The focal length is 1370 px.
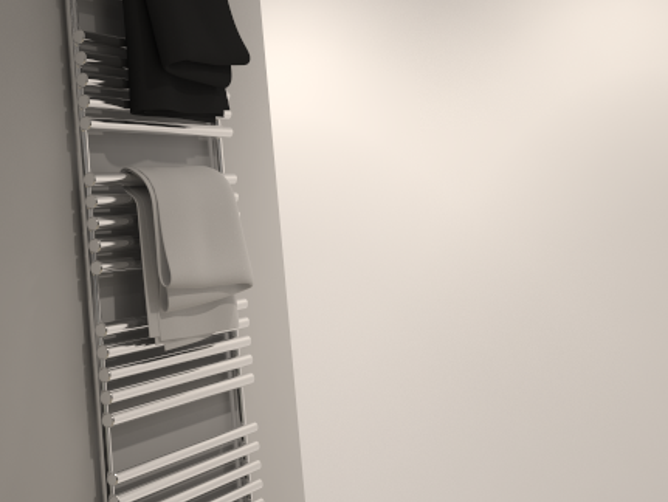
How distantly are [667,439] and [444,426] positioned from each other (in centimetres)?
66

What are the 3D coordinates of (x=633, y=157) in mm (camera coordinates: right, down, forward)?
(852, -264, 3865)

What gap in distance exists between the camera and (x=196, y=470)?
242 cm

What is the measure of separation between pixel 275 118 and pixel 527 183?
85cm

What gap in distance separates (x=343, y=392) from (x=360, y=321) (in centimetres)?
22

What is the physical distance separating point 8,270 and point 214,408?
63 centimetres

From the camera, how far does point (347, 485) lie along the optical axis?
4274mm

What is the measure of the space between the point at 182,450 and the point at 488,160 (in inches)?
74.6

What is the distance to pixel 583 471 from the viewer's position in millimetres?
3974

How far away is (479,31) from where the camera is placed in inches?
159

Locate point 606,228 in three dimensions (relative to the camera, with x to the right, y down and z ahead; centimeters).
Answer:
(78, -6, 391)

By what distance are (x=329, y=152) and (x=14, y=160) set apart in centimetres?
221

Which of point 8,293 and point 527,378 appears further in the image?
point 527,378

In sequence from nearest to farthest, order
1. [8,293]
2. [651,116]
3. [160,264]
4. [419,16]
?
[8,293]
[160,264]
[651,116]
[419,16]

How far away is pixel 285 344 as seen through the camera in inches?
113

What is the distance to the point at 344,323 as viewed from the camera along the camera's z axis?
4.25 meters

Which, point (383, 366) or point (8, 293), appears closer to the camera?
point (8, 293)

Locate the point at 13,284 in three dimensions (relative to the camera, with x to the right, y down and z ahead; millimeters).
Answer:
(-465, 45, 2067)

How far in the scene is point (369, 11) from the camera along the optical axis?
4169 millimetres

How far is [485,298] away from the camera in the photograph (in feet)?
13.3

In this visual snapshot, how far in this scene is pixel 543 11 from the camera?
3947mm

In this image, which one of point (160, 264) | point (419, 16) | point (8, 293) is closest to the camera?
point (8, 293)
